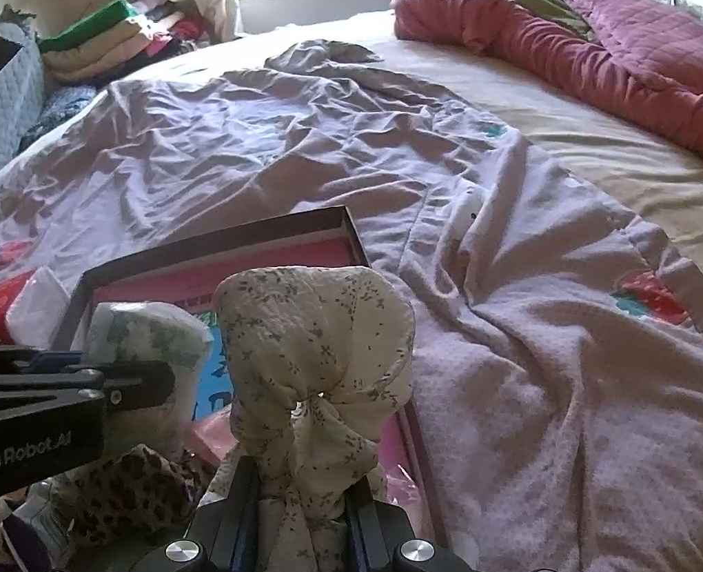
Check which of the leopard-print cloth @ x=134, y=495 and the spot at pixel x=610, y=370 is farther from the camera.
Of the two, the leopard-print cloth @ x=134, y=495 and the spot at pixel x=610, y=370, the farther is the spot at pixel x=610, y=370.
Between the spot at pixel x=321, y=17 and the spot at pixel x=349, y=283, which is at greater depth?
Out of the spot at pixel x=321, y=17 and the spot at pixel x=349, y=283, the one further from the camera is the spot at pixel x=321, y=17.
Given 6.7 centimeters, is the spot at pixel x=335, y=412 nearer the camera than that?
No.
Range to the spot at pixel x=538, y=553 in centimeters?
Looking through the camera, the spot at pixel x=538, y=553 is about 15.2 centimeters away.
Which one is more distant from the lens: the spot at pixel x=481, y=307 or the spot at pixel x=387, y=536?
Of the pair the spot at pixel x=481, y=307 and the spot at pixel x=387, y=536, the one farther out is the spot at pixel x=481, y=307.
